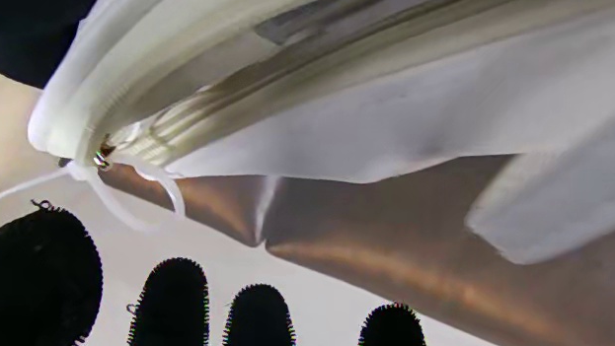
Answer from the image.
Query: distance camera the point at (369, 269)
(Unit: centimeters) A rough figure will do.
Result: 52 centimeters.
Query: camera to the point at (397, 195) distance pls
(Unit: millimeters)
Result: 533 millimeters.
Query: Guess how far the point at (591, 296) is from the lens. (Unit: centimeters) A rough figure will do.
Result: 44 centimeters.
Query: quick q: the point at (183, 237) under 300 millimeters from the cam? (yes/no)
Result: No.
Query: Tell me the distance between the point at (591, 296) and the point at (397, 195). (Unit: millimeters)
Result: 186 millimeters.
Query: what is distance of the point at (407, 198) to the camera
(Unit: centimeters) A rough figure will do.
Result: 53 centimeters.
